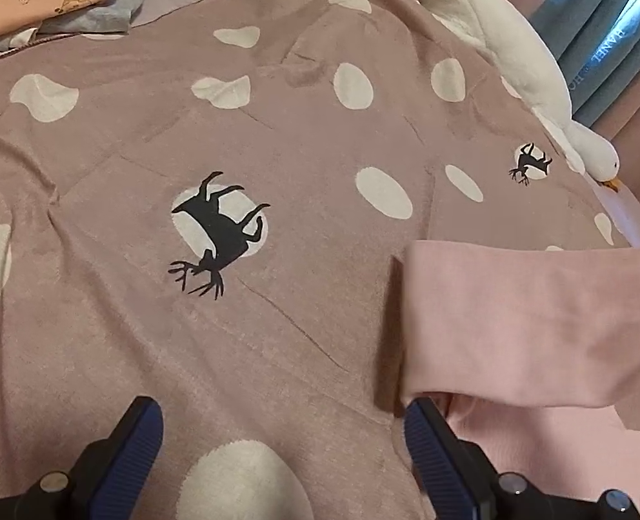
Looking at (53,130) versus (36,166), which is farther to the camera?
(53,130)

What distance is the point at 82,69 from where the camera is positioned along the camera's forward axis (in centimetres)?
30.0

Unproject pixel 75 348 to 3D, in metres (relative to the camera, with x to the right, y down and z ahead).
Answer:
(-0.117, 0.041, 0.161)

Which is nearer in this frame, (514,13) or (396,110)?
(396,110)

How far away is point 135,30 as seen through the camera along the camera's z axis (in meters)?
0.397

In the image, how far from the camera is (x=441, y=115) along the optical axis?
548mm

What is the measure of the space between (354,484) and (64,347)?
0.165 m

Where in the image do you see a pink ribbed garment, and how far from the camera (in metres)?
[565, 331], 0.221 metres

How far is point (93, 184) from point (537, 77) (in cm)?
78.2

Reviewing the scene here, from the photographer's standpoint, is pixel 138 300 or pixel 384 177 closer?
pixel 138 300

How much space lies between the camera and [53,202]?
0.204 meters

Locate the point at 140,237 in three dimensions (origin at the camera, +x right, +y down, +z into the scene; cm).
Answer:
(-10.8, -1.6, 22.3)

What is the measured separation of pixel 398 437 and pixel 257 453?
9.3 cm

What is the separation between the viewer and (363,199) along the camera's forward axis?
365mm

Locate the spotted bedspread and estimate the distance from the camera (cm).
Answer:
(94,279), 18.8 cm

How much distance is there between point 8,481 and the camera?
0.347 feet

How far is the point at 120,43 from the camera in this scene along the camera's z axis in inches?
14.17

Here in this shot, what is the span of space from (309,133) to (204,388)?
0.958 ft

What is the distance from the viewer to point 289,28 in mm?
473
